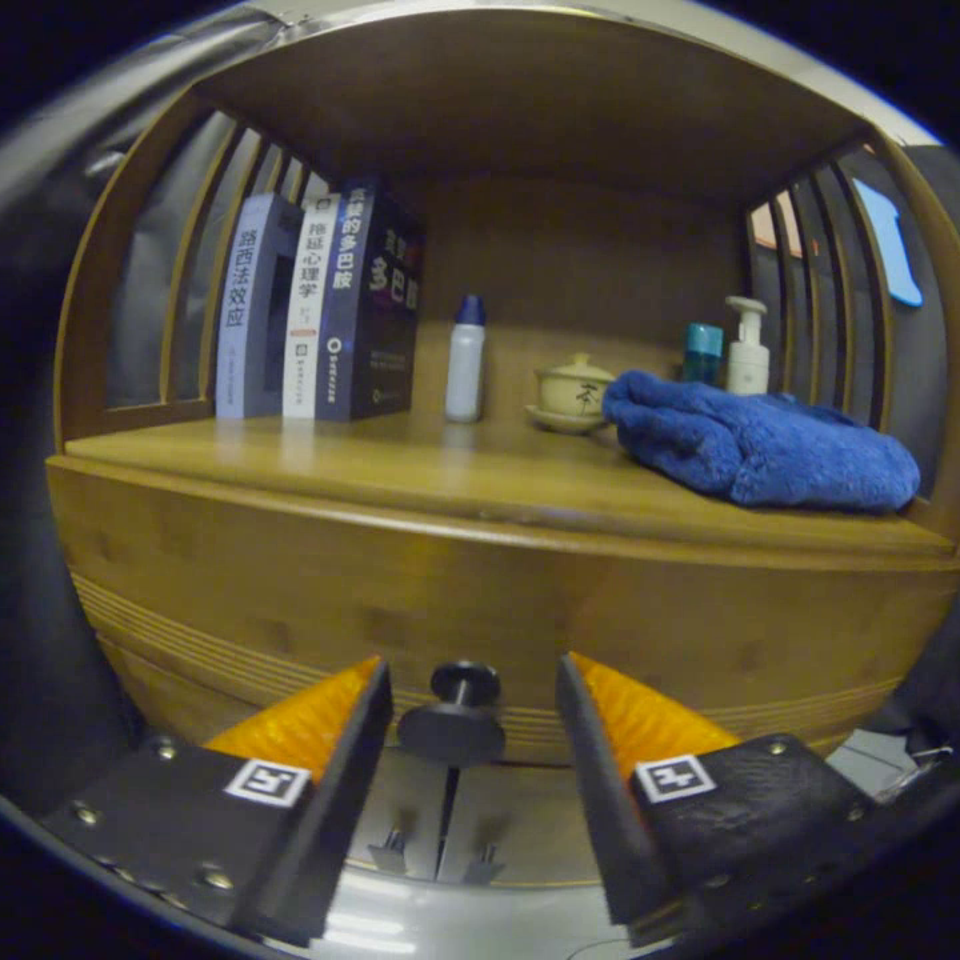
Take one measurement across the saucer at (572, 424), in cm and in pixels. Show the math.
Actual span: about 6.3 cm
Edges: (528, 415), (598, 426)
Span in pixels = sqrt((598 - 528)^2 + (426 - 415)^2) = 71 px
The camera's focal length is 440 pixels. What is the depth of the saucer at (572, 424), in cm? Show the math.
Depth = focal length * actual span / span in pixels = 440 * 6.3 / 71 = 39.0 cm
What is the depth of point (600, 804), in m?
0.067
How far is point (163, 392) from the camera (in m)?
0.271
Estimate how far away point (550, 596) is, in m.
0.147
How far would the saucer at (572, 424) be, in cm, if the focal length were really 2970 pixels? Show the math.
Depth = focal length * actual span / span in pixels = 2970 * 6.3 / 71 = 263.5 cm
